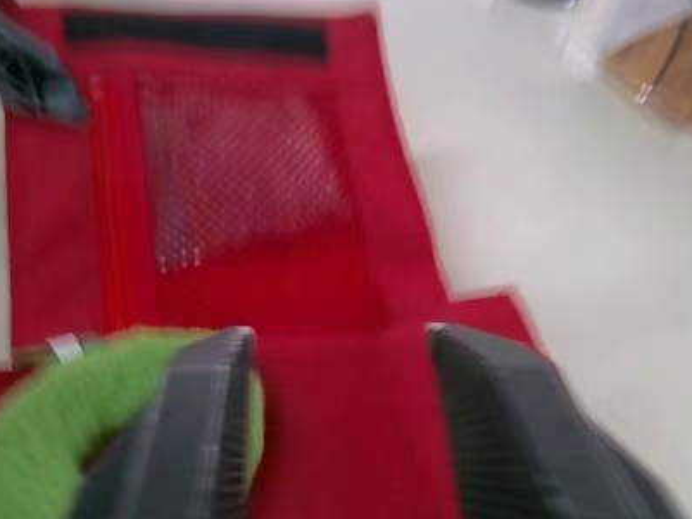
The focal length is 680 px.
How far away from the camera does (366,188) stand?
0.325m

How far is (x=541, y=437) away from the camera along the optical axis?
0.067 metres

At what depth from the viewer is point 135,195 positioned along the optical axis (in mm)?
281

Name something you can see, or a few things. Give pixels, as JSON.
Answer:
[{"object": "green ring", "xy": [50, 435]}]

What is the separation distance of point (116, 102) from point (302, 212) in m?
0.098

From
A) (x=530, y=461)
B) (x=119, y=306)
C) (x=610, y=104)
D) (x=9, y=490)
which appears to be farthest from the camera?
(x=610, y=104)

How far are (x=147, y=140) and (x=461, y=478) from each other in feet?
0.826

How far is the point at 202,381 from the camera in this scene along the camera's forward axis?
73 millimetres

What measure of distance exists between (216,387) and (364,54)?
1.053ft

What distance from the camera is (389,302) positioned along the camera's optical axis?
0.948 feet

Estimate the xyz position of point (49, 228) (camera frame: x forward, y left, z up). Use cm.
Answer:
(26.6, 12.2, 1.3)

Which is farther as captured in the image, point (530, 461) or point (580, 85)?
point (580, 85)

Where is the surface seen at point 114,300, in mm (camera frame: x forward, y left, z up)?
(251, 89, -16)

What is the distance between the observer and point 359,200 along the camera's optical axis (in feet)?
1.051

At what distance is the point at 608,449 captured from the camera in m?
0.067

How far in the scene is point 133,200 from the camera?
279mm

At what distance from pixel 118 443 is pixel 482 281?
0.271 meters
